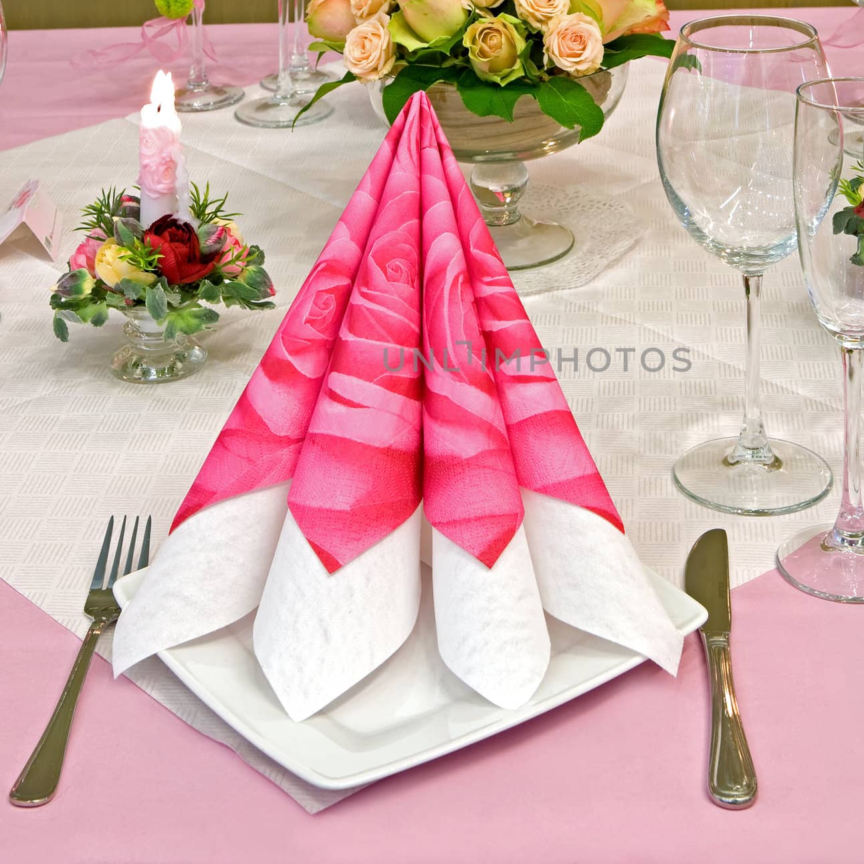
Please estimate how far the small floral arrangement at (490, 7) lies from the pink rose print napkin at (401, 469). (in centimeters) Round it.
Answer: 40
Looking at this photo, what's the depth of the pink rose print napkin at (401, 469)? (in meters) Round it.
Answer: 0.75
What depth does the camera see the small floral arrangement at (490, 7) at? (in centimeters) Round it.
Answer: 107
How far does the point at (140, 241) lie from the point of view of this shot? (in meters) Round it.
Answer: 0.97
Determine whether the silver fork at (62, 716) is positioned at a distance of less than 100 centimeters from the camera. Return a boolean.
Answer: True
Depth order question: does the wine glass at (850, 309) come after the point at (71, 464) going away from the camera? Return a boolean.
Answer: False
